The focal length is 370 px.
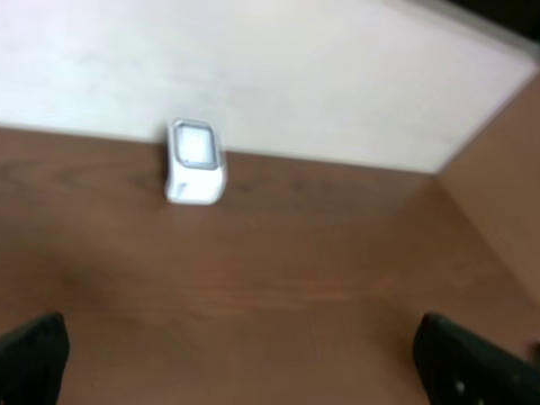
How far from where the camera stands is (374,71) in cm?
72.9

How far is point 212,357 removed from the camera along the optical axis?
0.46m

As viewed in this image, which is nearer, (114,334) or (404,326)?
(114,334)

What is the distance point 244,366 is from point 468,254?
2.174 ft

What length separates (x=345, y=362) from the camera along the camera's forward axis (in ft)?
1.80

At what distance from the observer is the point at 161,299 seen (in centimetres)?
47.9

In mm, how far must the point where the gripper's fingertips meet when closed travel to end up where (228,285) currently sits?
461

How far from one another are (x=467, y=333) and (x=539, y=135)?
3.314ft

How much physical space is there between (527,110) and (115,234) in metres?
0.96

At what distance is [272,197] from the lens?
2.359 feet

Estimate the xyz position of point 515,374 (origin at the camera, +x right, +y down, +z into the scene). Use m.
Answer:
(0.043, 0.030, 0.067)

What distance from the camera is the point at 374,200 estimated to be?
0.87 m

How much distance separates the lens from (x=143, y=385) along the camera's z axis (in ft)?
1.32

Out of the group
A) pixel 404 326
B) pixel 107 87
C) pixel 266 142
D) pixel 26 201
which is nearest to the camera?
pixel 26 201

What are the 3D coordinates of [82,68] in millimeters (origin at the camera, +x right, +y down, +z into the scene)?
(-281, -202, 522)

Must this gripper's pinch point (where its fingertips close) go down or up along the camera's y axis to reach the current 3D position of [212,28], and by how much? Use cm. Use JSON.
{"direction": "up", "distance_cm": 29.8}

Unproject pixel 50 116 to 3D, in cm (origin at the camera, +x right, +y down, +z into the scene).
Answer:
(-35.7, -14.0, 56.1)

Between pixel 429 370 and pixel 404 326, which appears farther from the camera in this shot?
pixel 404 326

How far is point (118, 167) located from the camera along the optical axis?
23.37 inches

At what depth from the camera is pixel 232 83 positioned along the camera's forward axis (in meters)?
0.64

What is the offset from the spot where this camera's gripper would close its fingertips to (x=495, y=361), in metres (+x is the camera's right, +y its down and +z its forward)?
(0.051, -0.004, -0.024)

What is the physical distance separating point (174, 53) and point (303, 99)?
0.27m

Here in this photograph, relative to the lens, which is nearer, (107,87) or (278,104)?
(107,87)

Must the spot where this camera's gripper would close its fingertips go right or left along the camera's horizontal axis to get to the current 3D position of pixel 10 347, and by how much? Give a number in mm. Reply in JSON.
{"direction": "left", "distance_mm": 44}

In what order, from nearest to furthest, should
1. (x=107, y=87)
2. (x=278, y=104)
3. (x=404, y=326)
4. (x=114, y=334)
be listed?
1. (x=114, y=334)
2. (x=107, y=87)
3. (x=404, y=326)
4. (x=278, y=104)

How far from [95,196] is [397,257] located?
590 millimetres

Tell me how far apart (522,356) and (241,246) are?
0.60 m
